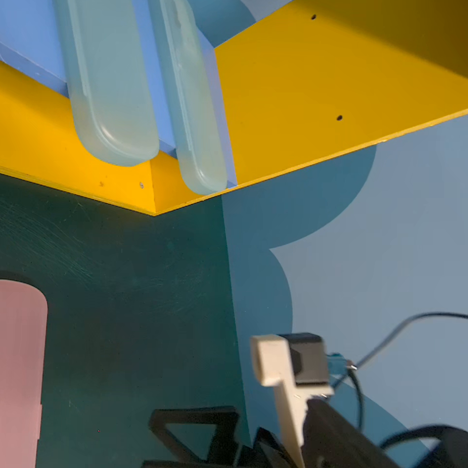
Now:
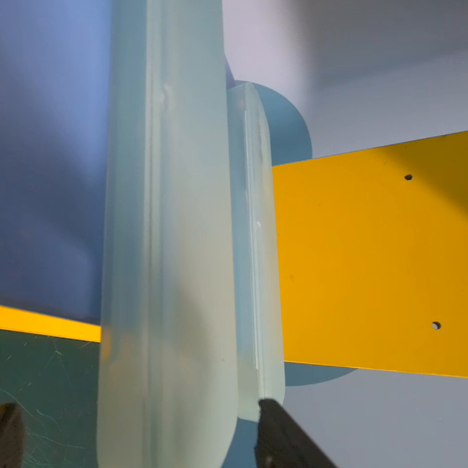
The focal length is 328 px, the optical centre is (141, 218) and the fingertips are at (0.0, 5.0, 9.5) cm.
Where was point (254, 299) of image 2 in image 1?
[180, 108]
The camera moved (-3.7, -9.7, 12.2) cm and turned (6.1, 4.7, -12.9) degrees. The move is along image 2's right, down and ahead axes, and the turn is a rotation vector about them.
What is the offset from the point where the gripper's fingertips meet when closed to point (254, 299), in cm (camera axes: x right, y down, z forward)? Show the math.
Same point in image 1: (180, 108)
Lens distortion: small, but non-square pixels can throw off triangulation
Estimated depth ≈ 19.3 cm
Right of the camera ≈ 6.6 cm
Down from the camera ≈ 4.4 cm
From the fingertips = (right, down, depth) - fingertips = (6.6, 4.4, 19.3) - (0.0, 5.0, 9.5) = (6.6, -0.6, 9.8) cm
Between the fingers? no
